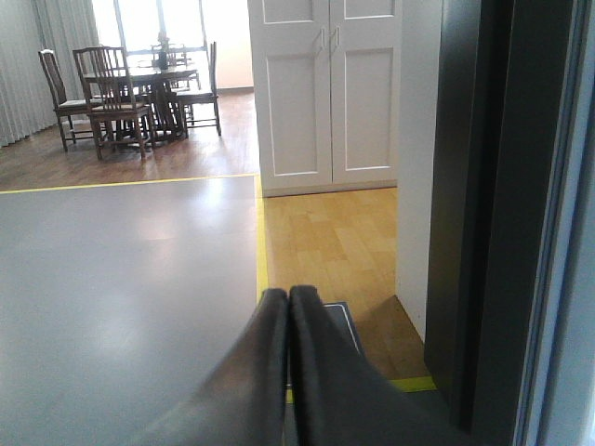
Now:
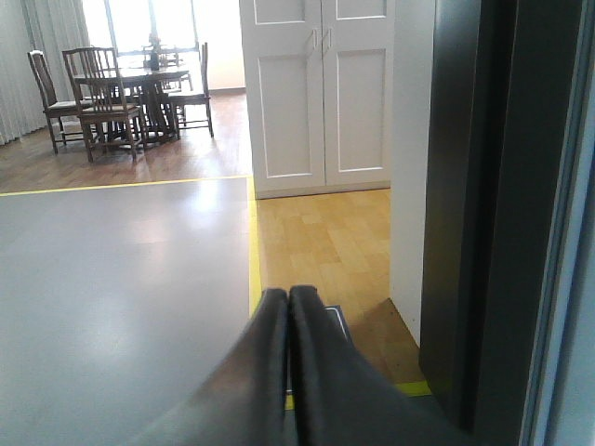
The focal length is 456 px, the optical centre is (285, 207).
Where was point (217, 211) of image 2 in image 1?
[224, 209]
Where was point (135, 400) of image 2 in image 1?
[143, 392]
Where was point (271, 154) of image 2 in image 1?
[279, 153]
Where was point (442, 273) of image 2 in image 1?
[447, 270]
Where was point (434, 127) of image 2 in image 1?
[440, 125]
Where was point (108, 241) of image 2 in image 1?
[117, 237]
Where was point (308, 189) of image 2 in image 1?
[314, 187]
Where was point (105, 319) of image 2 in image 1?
[114, 313]
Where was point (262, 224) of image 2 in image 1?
[269, 222]
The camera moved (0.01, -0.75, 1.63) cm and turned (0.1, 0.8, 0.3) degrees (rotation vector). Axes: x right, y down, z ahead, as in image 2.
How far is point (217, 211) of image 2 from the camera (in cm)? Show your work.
Match in image 1: (224, 209)
Lens distortion: small
Corrected for the turn = (224, 209) rotated by (-0.1, -0.8, -0.3) degrees = (218, 210)
Parallax in x = 218 − 217 = 1 px, too small to triangulate
Depth by eye ≈ 256.8 cm
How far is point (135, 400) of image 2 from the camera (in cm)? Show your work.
Match in image 1: (143, 392)
Lens distortion: small
Corrected for the turn = (143, 392) rotated by (-0.1, -0.8, -0.3) degrees = (137, 395)
Parallax in y = 395 − 400 = -5 px, too small to triangulate
Depth by eye ≈ 134.1 cm
